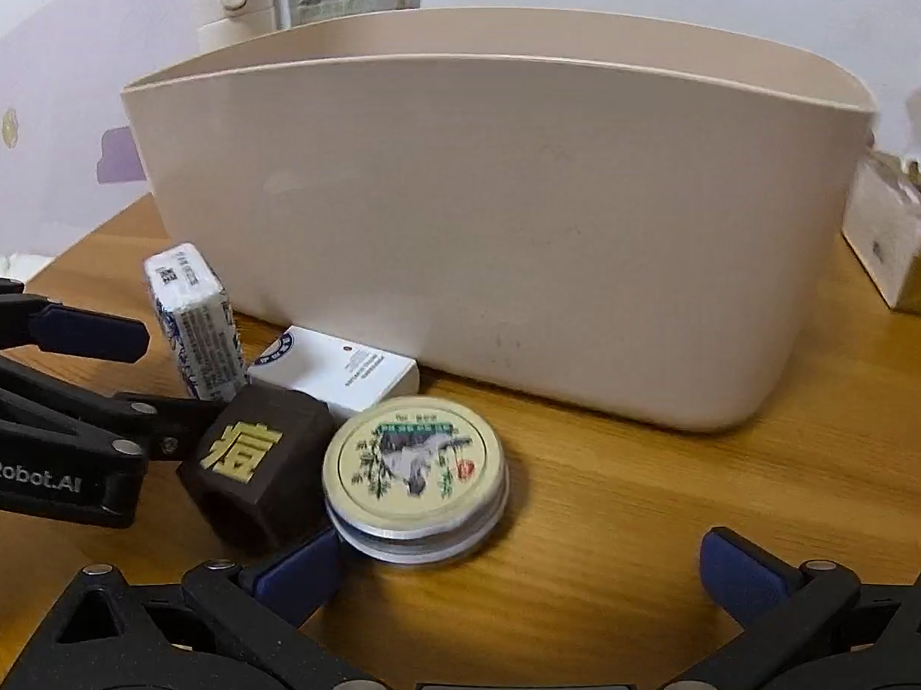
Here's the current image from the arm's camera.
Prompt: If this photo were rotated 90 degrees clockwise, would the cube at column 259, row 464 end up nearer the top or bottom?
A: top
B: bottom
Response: A

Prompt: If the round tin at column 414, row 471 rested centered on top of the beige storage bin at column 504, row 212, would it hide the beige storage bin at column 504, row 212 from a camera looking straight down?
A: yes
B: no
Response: B

